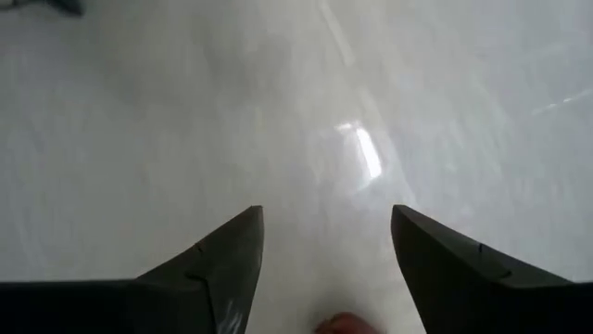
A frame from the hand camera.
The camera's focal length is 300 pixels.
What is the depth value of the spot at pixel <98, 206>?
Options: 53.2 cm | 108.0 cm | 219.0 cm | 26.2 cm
26.2 cm
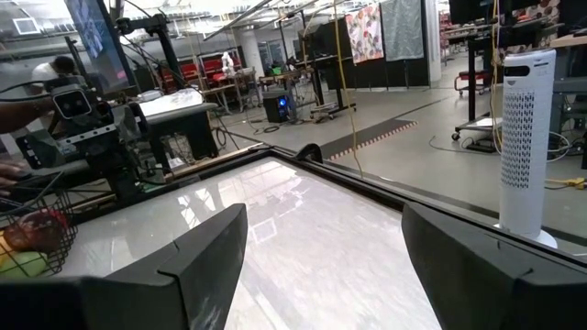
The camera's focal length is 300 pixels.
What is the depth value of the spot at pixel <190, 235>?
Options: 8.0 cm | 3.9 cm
8.0 cm
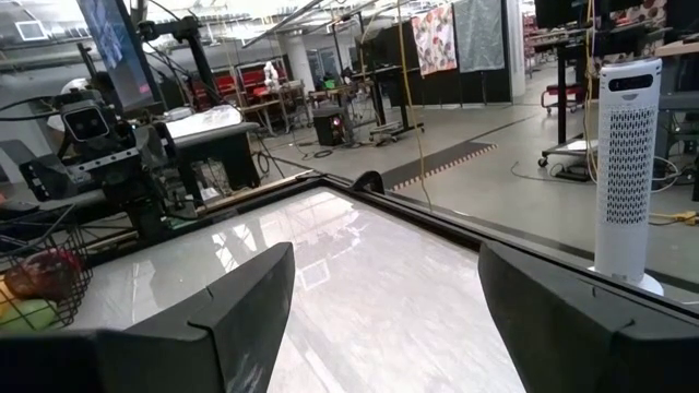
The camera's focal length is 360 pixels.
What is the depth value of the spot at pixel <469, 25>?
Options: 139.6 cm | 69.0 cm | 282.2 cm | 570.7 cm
570.7 cm
